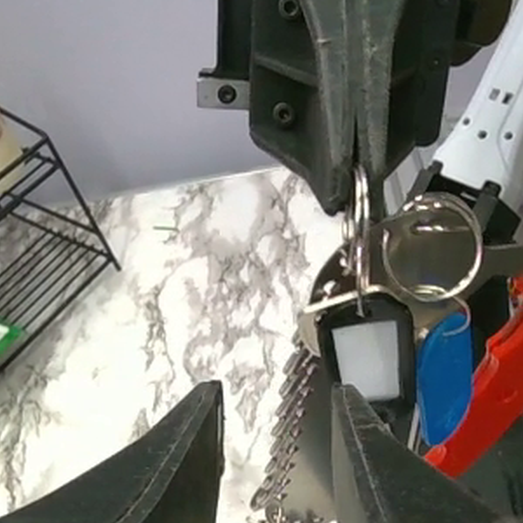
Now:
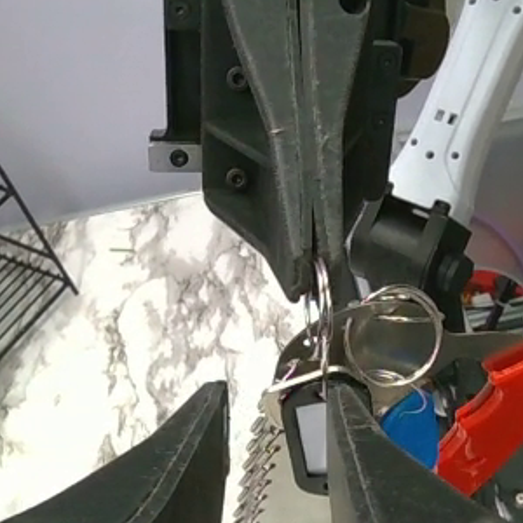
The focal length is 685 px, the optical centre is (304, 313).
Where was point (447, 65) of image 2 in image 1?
[504, 43]
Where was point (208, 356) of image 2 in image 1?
[246, 336]
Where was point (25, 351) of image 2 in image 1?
[66, 324]
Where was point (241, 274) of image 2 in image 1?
[283, 256]
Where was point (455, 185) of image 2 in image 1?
[507, 166]
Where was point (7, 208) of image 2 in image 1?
[55, 181]
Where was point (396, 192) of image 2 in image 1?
[445, 172]
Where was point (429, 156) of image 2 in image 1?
[482, 135]
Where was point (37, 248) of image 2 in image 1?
[83, 223]
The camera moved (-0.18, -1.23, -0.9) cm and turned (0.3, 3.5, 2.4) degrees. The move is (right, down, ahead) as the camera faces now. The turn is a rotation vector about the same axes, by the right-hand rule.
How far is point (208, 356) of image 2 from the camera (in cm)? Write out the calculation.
Same point in image 1: (246, 336)
Lens distortion: small
With the camera's turn undone = (246, 336) rotated by (-0.3, -3.5, -2.4) degrees = (205, 343)
Disparity in y = 343 - 356 = -13 px
Pixels from centre = 343 - 313 = 30 px
Depth = (focal length × move down - pixels from centre × move ahead) / disparity = (685 × (-1.23) - 30 × (-0.9)) / (-13) = (-842.55 - (-27)) / (-13) = -815.55 / (-13) = 62.7 cm
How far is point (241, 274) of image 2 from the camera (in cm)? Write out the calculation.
Same point in image 1: (283, 256)
Lens distortion: small
With the camera's turn undone = (283, 256) rotated by (-0.3, -3.5, -2.4) degrees = (239, 261)
Disparity in y = 261 - 274 = -13 px
Pixels from centre = 261 - 313 = -52 px
Depth = (focal length × move down - pixels from centre × move ahead) / disparity = (685 × (-1.23) - (-52) × (-0.9)) / (-13) = (-842.55 - 46.8) / (-13) = -889.35 / (-13) = 68.4 cm
